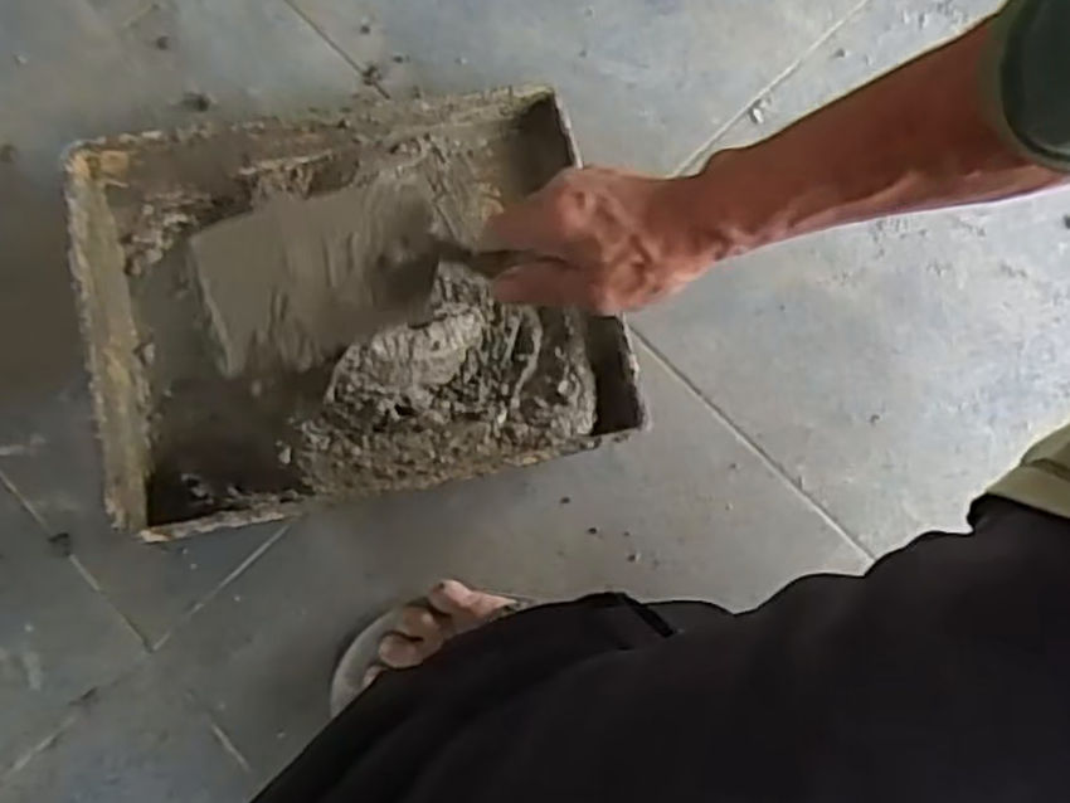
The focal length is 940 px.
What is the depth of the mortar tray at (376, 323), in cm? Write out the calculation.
Edges: (91, 405), (628, 327)
True size ≈ 38.1 cm
Apparent size = √((628 − 91)² + (405 − 327)²) = 543 px
Depth = focal length × true size ÷ apparent size = 940 × 38.1 ÷ 543 = 66.0 cm
